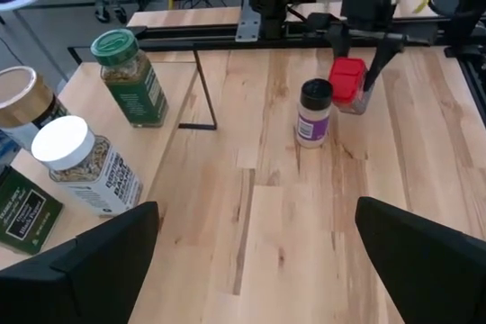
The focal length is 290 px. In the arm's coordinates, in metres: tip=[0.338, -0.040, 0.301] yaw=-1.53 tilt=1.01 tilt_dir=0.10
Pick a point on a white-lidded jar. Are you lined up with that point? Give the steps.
White-lidded jar: pixel (91, 171)
Spot straight below the gripper: below the image
Gap right in the image ≈ -0.130 m
Gap up in the image ≈ 0.086 m
Image right, in the arm's axes = (cos(yaw), sin(yaw)) = (cos(-1.53), sin(-1.53)) = (0.041, -0.999)
Image up, in the arm's axes = (-sin(yaw), cos(yaw)) = (0.999, 0.041)
Move = gap right × image right + gap up × image up = -0.130 × (0.041, -0.999) + 0.086 × (0.999, 0.041) = (0.081, 0.133) m
New position = tip + move = (0.338, -0.040) + (0.081, 0.133) = (0.419, 0.093) m
Distance to move = √(0.081² + 0.133²) = 0.156 m
Lined up (within 0.02 m)? 0.156 ≥ 0.02, so no
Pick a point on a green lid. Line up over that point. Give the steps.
Green lid: pixel (115, 46)
Spot straight below the gripper: below the image
Gap right in the image ≈ -0.126 m
Gap up in the image ≈ 0.211 m
Image right, in the arm's axes = (cos(yaw), sin(yaw)) = (cos(-1.53), sin(-1.53)) = (0.041, -0.999)
Image up, in the arm's axes = (-sin(yaw), cos(yaw)) = (0.999, 0.041)
Move = gap right × image right + gap up × image up = -0.126 × (0.041, -0.999) + 0.211 × (0.999, 0.041) = (0.206, 0.135) m
New position = tip + move = (0.338, -0.040) + (0.206, 0.135) = (0.544, 0.095) m
Distance to move = √(0.206² + 0.135²) = 0.246 m
Lined up before moving (within 0.02 m)? 0.246 ≥ 0.02, so no
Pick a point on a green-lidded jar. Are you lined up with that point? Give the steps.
Green-lidded jar: pixel (127, 72)
Spot straight below the gripper: below the image
Gap right in the image ≈ -0.122 m
Gap up in the image ≈ 0.202 m
Image right, in the arm's axes = (cos(yaw), sin(yaw)) = (cos(-1.53), sin(-1.53)) = (0.041, -0.999)
Image up, in the arm's axes = (-sin(yaw), cos(yaw)) = (0.999, 0.041)
Move = gap right × image right + gap up × image up = -0.122 × (0.041, -0.999) + 0.202 × (0.999, 0.041) = (0.197, 0.130) m
New position = tip + move = (0.338, -0.040) + (0.197, 0.130) = (0.535, 0.090) m
Distance to move = √(0.197² + 0.130²) = 0.236 m
Lined up (within 0.02 m)? 0.236 ≥ 0.02, so no
